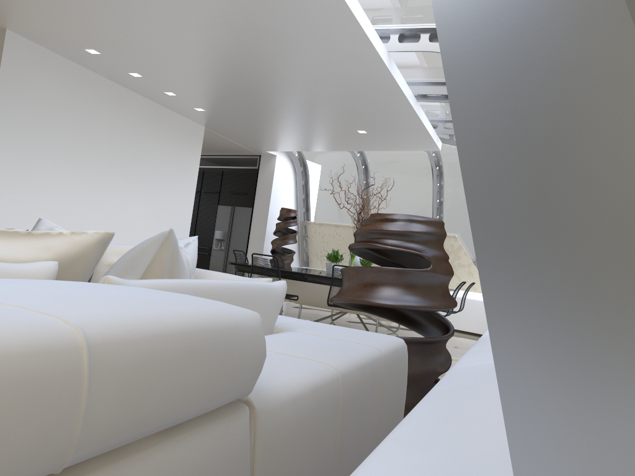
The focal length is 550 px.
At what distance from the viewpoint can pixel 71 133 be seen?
6728 millimetres

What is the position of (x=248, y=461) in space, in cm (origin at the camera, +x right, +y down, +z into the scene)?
(-12, 40, 98)

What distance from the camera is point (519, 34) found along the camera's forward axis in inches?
16.6

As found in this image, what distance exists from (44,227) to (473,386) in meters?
1.71

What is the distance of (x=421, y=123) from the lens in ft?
23.8

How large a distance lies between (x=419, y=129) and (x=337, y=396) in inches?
259

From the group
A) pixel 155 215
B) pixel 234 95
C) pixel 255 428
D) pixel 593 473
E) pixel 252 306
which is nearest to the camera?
pixel 593 473

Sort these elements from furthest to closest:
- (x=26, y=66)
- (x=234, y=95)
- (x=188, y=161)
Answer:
(x=188, y=161)
(x=234, y=95)
(x=26, y=66)

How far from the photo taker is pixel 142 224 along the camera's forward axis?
814 centimetres

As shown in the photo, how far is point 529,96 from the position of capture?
42 centimetres

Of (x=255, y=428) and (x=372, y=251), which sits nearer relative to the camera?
(x=255, y=428)

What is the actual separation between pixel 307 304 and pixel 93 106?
374 cm

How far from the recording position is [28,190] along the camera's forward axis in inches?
246

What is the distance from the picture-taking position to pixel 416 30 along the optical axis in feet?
17.2

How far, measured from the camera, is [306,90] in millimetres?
6511

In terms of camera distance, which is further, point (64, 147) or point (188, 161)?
point (188, 161)

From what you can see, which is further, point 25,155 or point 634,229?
point 25,155

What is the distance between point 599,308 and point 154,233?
27.8 ft

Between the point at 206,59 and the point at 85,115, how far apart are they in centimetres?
203

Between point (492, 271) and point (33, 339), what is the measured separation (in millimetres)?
431

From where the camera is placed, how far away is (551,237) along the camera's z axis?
40 cm

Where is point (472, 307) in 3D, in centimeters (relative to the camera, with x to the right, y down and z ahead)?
(266, 120, 945)

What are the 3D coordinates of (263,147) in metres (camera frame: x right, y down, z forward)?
(-1.02, -1.72, 10.47)
